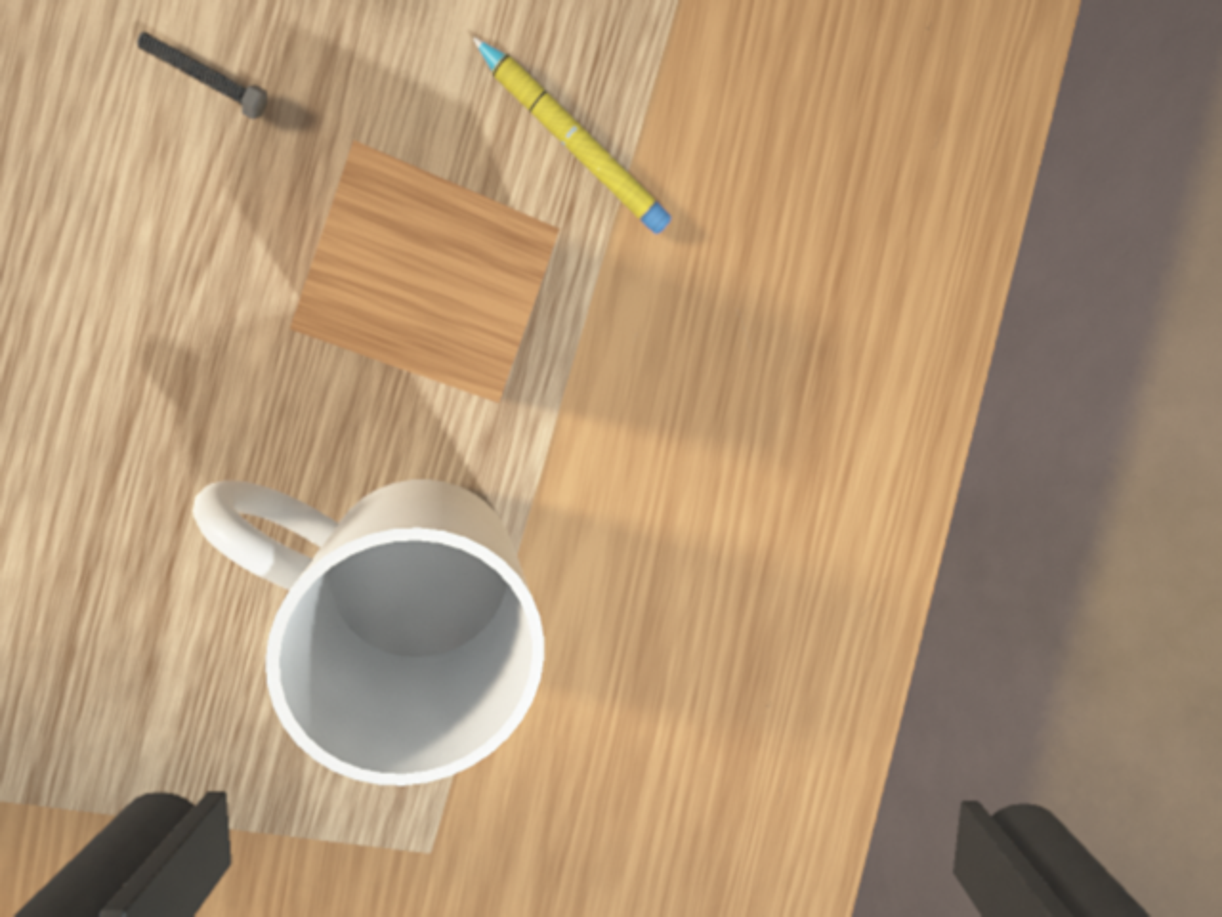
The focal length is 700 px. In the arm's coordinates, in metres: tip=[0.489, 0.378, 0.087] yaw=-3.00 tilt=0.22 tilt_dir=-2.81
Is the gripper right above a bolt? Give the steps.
Bolt: at (207, 75)
Where the gripper would land: (515, 581)
Offset right in the image ≈ -0.094 m
Offset up in the image ≈ 0.151 m
Image right, in the arm's axes = (cos(yaw), sin(yaw)) = (cos(-3.00), sin(-3.00)) = (-0.990, -0.141)
Image up, in the arm's axes = (-sin(yaw), cos(yaw)) = (0.141, -0.990)
Move = offset right · image right + offset up · image up = -0.094 · (-0.990, -0.141) + 0.151 · (0.141, -0.990) = (0.114, -0.136) m
New position = tip + move = (0.489, 0.378) + (0.114, -0.136) = (0.603, 0.242) m
Length of the move = √(0.114² + (-0.136)²) = 0.177 m
Lined up (within 0.02 m)? 0.177 ≥ 0.02, so no
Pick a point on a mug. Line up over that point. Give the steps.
Mug: at (390, 625)
Where the gripper would land: (515, 581)
Offset right in the image ≈ -0.040 m
Offset up in the image ≈ -0.039 m
Image right, in the arm's axes = (cos(yaw), sin(yaw)) = (cos(-3.00), sin(-3.00)) = (-0.990, -0.141)
Image up, in the arm's axes = (-sin(yaw), cos(yaw)) = (0.141, -0.990)
Move = offset right · image right + offset up · image up = -0.040 · (-0.990, -0.141) + (-0.039) · (0.141, -0.990) = (0.034, 0.044) m
New position = tip + move = (0.489, 0.378) + (0.034, 0.044) = (0.523, 0.422) m
Length of the move = √(0.034² + 0.044²) = 0.056 m
Already lined up (within 0.02 m)? 0.056 ≥ 0.02, so no
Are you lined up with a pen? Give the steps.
Pen: at (573, 138)
Where the gripper would land: (515, 581)
Offset right in the image ≈ 0.027 m
Offset up in the image ≈ 0.142 m
Image right, in the arm's axes = (cos(yaw), sin(yaw)) = (cos(-3.00), sin(-3.00)) = (-0.990, -0.141)
Image up, in the arm's axes = (-sin(yaw), cos(yaw)) = (0.141, -0.990)
Move = offset right · image right + offset up · image up = 0.027 · (-0.990, -0.141) + 0.142 · (0.141, -0.990) = (-0.007, -0.144) m
New position = tip + move = (0.489, 0.378) + (-0.007, -0.144) = (0.482, 0.234) m
Length of the move = √((-0.007)² + (-0.144)²) = 0.144 m
Lined up (within 0.02 m)? 0.144 ≥ 0.02, so no
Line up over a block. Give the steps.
Block: at (424, 274)
Where the gripper would land: (515, 581)
Offset right in the image ≈ -0.024 m
Offset up in the image ≈ 0.084 m
Image right, in the arm's axes = (cos(yaw), sin(yaw)) = (cos(-3.00), sin(-3.00)) = (-0.990, -0.141)
Image up, in the arm's axes = (-sin(yaw), cos(yaw)) = (0.141, -0.990)
Move = offset right · image right + offset up · image up = -0.024 · (-0.990, -0.141) + 0.084 · (0.141, -0.990) = (0.036, -0.080) m
New position = tip + move = (0.489, 0.378) + (0.036, -0.080) = (0.525, 0.298) m
Length of the move = √(0.036² + (-0.080)²) = 0.088 m
Already lined up (within 0.02 m)? 0.088 ≥ 0.02, so no
